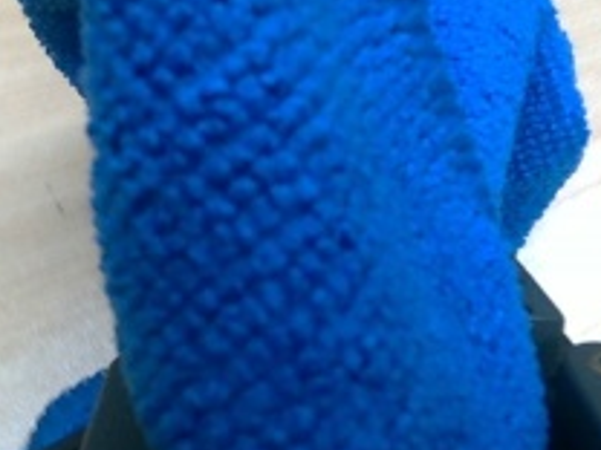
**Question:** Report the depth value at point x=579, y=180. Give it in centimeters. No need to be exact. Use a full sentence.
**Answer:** Point x=579, y=180 has a depth from the camera of 15cm.

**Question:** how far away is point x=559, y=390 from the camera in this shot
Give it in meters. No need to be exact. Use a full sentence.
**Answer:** Looking through the camera, point x=559, y=390 is about 0.07m away.

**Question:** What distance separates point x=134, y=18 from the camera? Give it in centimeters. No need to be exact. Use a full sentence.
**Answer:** In camera coordinates, point x=134, y=18 has a depth of 5cm.

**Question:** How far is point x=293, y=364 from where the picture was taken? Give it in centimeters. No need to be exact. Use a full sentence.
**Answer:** The z-distance from the camera to point x=293, y=364 is 5cm.

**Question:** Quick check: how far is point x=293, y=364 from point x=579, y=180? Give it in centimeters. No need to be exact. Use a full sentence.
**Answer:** The distance from point x=293, y=364 to point x=579, y=180 is 12cm.

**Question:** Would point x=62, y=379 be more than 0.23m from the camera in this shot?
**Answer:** no

